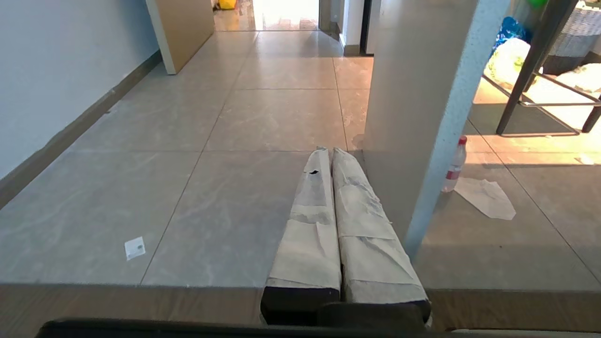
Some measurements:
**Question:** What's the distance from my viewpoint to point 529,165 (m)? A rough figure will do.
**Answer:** 1.2 meters

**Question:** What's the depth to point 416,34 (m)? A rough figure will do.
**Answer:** 0.6 meters

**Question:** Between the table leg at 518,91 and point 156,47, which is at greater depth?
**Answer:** point 156,47

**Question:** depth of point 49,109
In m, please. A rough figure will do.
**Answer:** 1.3 meters

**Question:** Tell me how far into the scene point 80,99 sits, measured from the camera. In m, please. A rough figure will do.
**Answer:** 1.4 meters

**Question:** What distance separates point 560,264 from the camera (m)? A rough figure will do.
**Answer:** 0.8 meters

